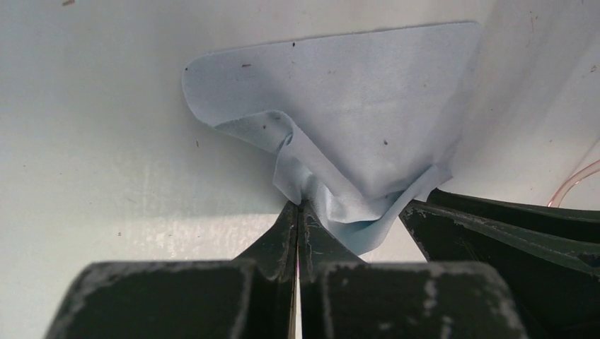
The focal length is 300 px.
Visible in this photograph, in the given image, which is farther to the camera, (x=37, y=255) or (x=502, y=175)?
(x=502, y=175)

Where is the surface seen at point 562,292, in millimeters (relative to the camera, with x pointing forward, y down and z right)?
(114, 46, 99)

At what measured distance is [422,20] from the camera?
126 mm

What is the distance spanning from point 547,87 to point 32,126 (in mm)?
244

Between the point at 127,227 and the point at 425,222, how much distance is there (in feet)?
0.463

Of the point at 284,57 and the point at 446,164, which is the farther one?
the point at 446,164

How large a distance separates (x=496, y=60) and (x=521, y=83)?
0.029 meters

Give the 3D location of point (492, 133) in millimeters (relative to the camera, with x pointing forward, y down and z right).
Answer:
(177, -22, 112)

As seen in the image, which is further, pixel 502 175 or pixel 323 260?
pixel 502 175

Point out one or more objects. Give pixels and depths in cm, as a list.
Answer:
- cloth (354, 106): 13.5 cm

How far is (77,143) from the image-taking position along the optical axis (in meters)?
0.104

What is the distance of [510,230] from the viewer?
128mm

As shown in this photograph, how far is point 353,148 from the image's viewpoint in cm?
14.7

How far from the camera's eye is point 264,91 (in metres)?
0.118

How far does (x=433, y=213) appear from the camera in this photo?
0.153m

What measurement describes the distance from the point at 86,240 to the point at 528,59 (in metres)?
0.227

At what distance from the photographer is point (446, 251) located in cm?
15.1

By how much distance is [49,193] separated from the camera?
0.358 ft
